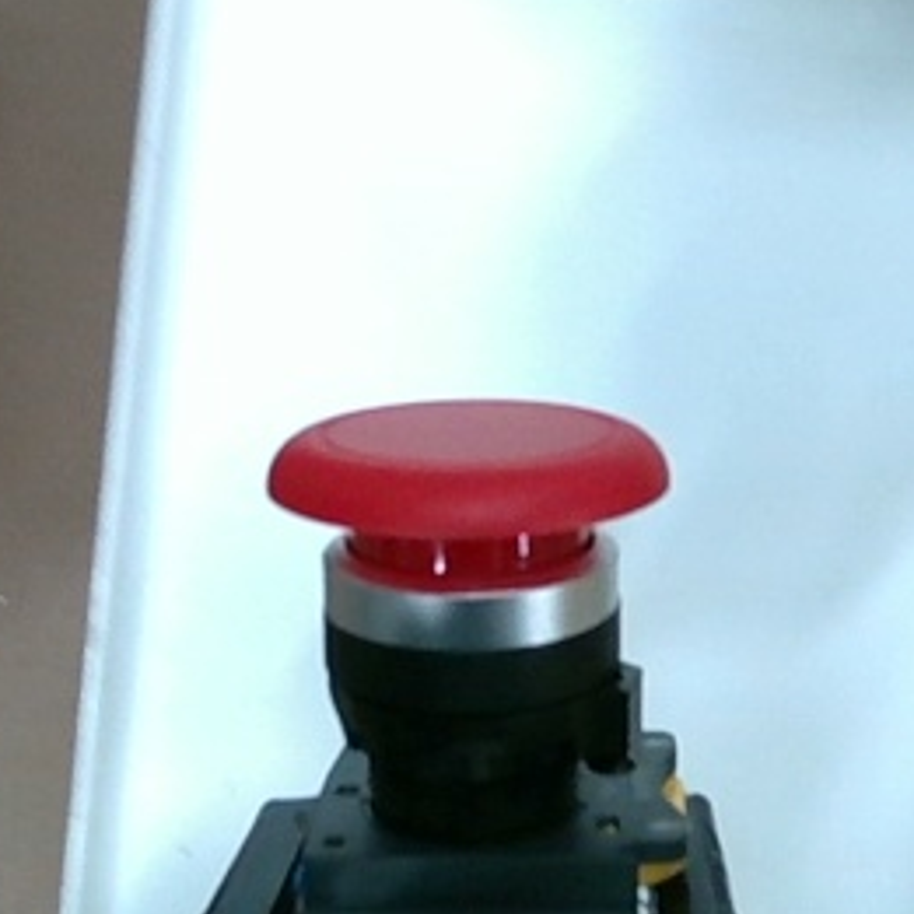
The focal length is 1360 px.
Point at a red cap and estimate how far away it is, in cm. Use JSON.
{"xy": [449, 492], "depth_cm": 13.2}
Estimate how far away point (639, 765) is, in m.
0.149
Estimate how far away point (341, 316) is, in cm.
23.7
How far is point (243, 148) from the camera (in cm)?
22.9
